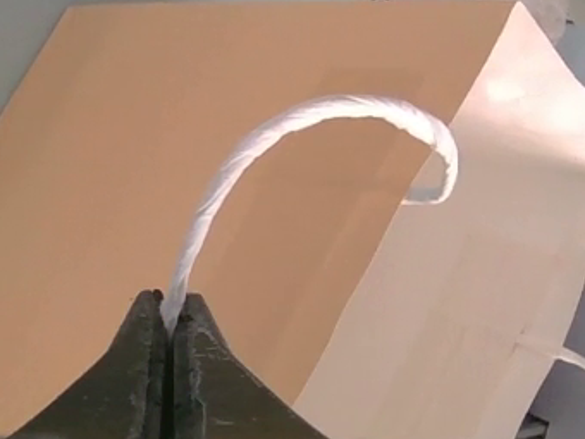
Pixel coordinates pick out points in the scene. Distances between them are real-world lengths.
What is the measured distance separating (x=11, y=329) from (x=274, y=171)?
12.6cm

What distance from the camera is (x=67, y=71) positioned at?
0.361 metres

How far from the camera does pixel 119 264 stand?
0.846 ft

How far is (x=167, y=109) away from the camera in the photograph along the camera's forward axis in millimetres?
291

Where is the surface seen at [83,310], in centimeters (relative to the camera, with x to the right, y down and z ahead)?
(-7.5, 3.3, 25.7)

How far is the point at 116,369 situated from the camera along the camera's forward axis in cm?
9.7

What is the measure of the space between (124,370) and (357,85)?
0.523ft

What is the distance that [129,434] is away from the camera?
7.6 cm

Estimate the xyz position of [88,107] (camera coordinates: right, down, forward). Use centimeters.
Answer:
(-9.4, -5.1, 33.0)

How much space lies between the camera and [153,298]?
0.442ft

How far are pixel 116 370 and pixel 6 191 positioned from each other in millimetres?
268

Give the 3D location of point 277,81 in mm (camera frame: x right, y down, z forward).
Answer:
(-6, -48, 258)

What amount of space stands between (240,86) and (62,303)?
0.104 meters

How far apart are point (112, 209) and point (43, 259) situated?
0.127ft

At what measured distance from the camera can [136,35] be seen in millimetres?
336

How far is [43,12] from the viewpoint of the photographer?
1.283ft

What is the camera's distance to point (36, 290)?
11.03 inches
